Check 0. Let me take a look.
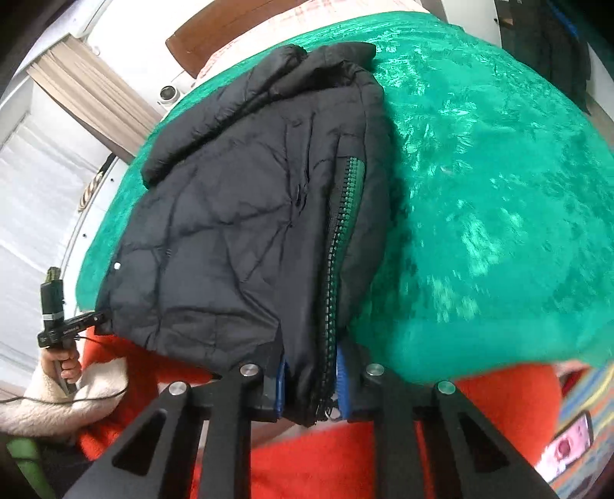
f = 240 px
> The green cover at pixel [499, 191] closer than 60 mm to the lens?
no
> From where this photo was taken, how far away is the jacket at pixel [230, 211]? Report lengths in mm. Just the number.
193
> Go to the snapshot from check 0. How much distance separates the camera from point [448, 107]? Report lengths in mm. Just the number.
181
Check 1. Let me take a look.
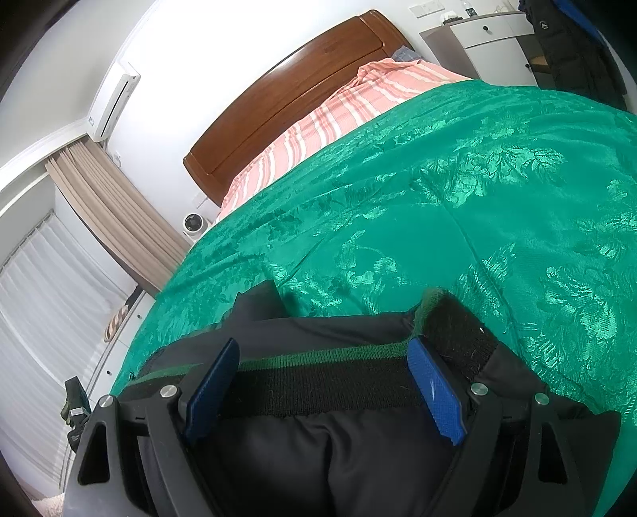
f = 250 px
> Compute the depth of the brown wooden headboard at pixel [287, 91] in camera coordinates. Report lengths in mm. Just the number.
1292
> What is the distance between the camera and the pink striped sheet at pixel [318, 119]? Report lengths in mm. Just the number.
1176
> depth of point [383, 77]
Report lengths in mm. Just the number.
1050
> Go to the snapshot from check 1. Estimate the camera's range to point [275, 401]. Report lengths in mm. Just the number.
106
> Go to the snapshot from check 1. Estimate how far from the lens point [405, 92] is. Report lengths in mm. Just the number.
829
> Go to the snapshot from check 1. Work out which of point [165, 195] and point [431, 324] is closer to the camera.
point [431, 324]
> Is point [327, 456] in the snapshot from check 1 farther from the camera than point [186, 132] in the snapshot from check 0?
no
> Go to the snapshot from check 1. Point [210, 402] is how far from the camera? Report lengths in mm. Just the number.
75
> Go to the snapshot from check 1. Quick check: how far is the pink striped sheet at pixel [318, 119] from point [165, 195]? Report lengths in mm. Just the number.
1694
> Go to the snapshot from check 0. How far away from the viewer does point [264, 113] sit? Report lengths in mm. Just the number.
250
